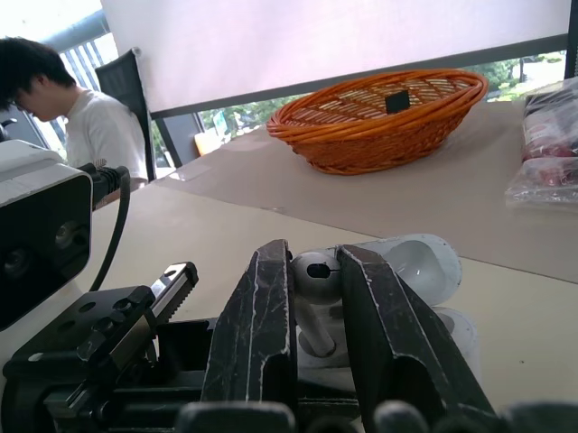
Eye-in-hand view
distance from the surface at (206,40) to the surface at (453,271):
1133 mm
the surface at (335,219) to the surface at (473,41) dist:
568 mm
nearer to lens (the surface at (473,41) / the surface at (335,219)):
The surface at (335,219)
real distance the surface at (107,376) to the surface at (432,138):
370 mm
measured depth of the surface at (432,138):
380 mm
farther one between the surface at (453,271) and the surface at (206,40):
The surface at (206,40)
